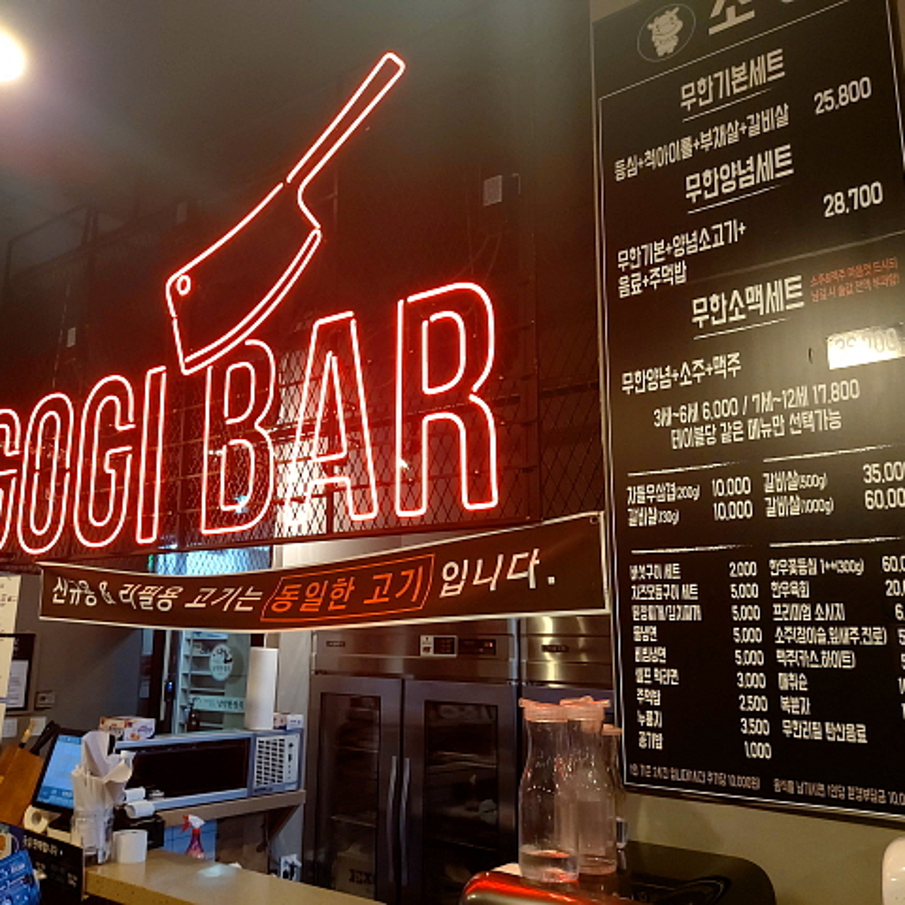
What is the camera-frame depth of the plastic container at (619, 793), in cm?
155.3
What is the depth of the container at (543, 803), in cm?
135.3
